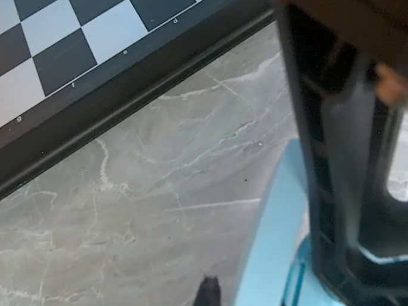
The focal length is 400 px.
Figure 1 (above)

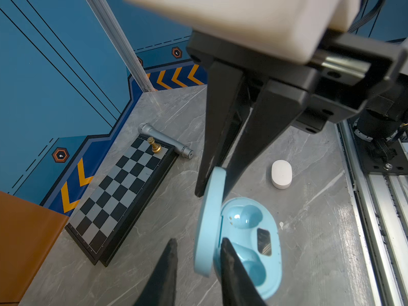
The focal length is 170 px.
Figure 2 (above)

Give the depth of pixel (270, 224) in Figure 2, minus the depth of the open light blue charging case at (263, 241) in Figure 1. 1.3 in.
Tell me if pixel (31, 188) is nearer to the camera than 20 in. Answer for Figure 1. Yes.
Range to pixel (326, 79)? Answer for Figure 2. 3.6 in.
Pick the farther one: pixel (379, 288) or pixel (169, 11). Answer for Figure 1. Pixel (169, 11).
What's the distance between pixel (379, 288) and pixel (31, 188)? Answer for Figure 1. 9.3 in.
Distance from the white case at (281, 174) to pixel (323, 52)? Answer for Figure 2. 13.0 in.
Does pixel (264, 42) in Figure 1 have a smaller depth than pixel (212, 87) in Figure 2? No.
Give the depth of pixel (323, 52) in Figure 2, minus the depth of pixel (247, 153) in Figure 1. -6.4 in.
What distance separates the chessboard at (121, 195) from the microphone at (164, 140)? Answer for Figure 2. 7.3 in.
